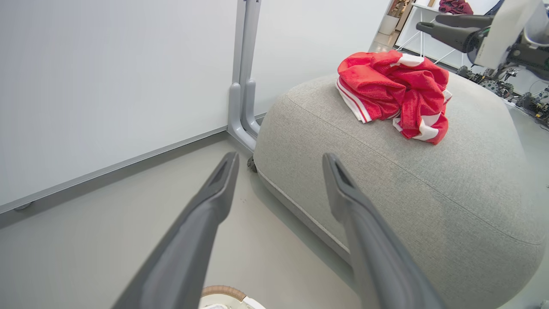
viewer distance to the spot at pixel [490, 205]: 11.8 inches
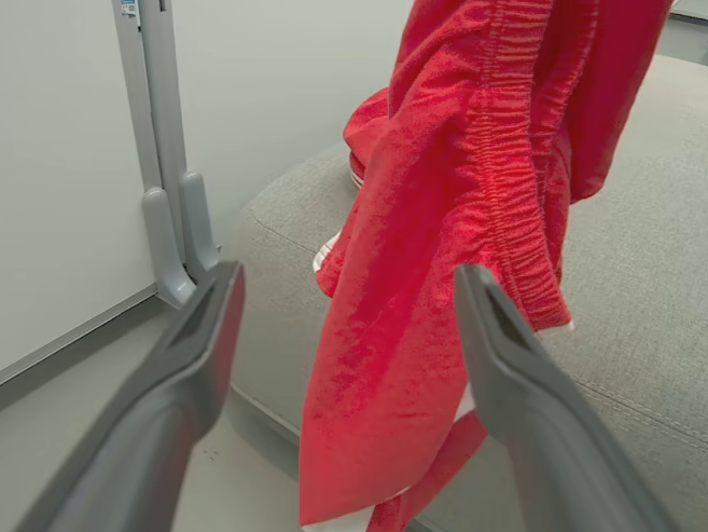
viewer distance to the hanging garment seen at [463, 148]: 7.5 inches
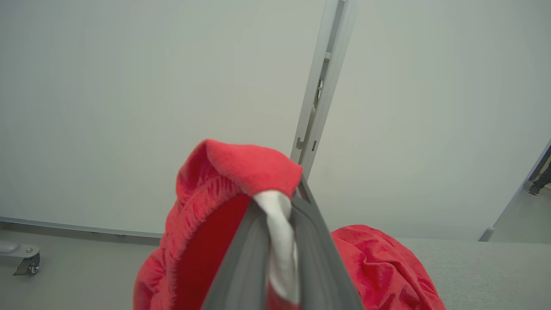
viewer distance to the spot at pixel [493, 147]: 30.5 inches
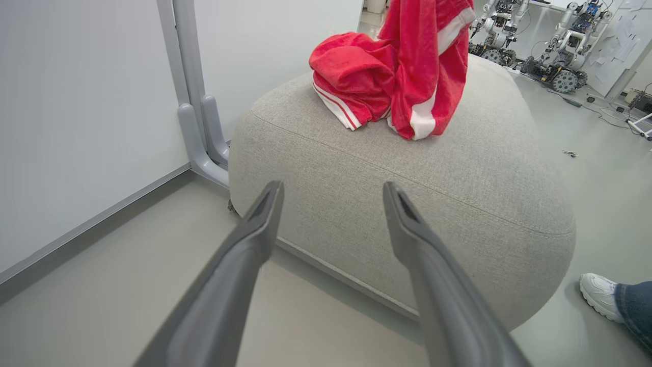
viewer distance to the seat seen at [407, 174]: 13.1 inches
